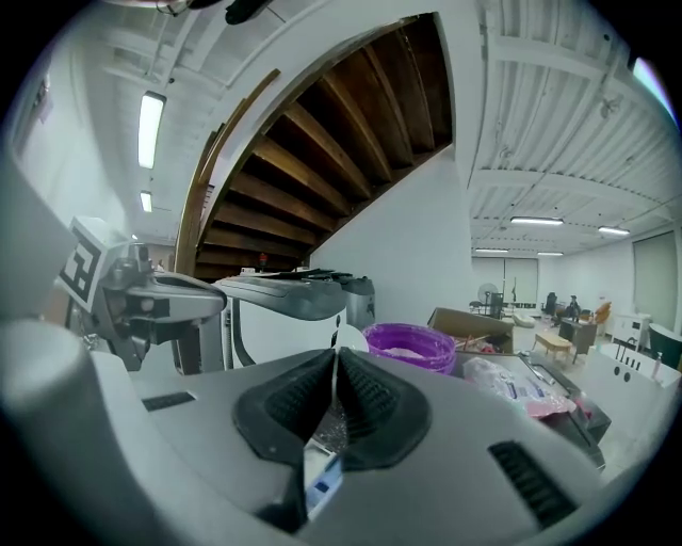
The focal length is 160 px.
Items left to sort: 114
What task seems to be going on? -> Possibly handling a small item with the gripper; the exact task is unclear.
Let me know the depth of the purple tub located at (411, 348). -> ~32.1cm
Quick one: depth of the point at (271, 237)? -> ~160.5cm
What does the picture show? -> A fisheye view from a gripper with black fingers shows a large white room with a wooden staircase overhead and a purple container nearby.
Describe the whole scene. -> A grey gripper with two black textured fingers fills the foreground, with another device bearing a black-and-white marker on the left. Behind it are a purple container, a cardboard box and a plastic package, beneath a dark wooden staircase. The white room stretches off to the right, with ceiling lights, chairs and tables.
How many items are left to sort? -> There are 114 items left to sort.
